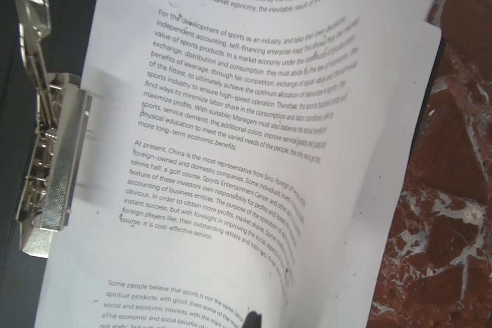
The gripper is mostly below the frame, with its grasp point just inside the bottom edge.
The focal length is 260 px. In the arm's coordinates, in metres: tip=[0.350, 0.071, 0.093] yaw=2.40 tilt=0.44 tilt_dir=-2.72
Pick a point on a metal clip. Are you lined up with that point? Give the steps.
Metal clip: pixel (48, 193)
Where the gripper would land: (251, 249)
Offset right in the image ~ -0.104 m
Offset up in the image ~ 0.041 m
Image right, in the arm's axes = (cos(yaw), sin(yaw)) = (cos(2.40), sin(2.40)) = (-0.737, 0.675)
Image up, in the arm's axes = (-sin(yaw), cos(yaw)) = (-0.675, -0.737)
Move = offset right * image right + offset up * image up = -0.104 * (-0.737, 0.675) + 0.041 * (-0.675, -0.737) = (0.049, -0.100) m
Target = tip + move = (0.350, 0.071) + (0.049, -0.100) = (0.399, -0.029) m
Length of the move = sqrt(0.049**2 + (-0.100)**2) = 0.111 m
Lined up (within 0.02 m)? 0.111 >= 0.02, so no
